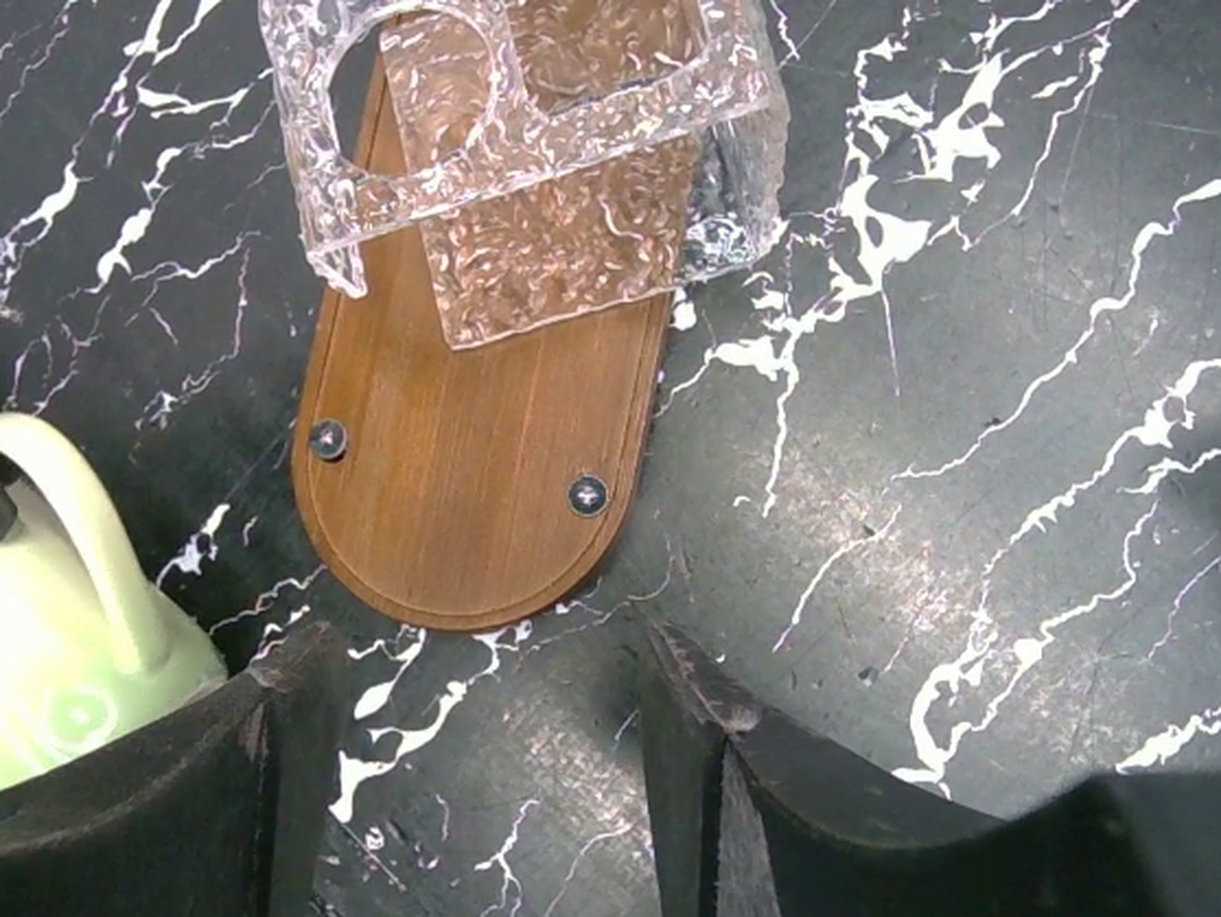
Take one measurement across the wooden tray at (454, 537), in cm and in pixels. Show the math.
True size ≈ 10.2 cm
Edge pixels: (299, 398), (635, 482)
Size in the image = sqrt((635 - 299)^2 + (482 - 398)^2) = 346 px
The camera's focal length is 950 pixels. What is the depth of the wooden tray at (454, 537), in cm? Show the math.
Distance from the camera = focal length * true size / size in the image = 950 * 10.2 / 346 = 28.0 cm
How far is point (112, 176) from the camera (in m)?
0.330
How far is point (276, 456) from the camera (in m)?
0.308
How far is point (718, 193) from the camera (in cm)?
25.9
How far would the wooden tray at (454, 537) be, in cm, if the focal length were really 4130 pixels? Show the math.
Distance from the camera = focal length * true size / size in the image = 4130 * 10.2 / 346 = 121.8 cm
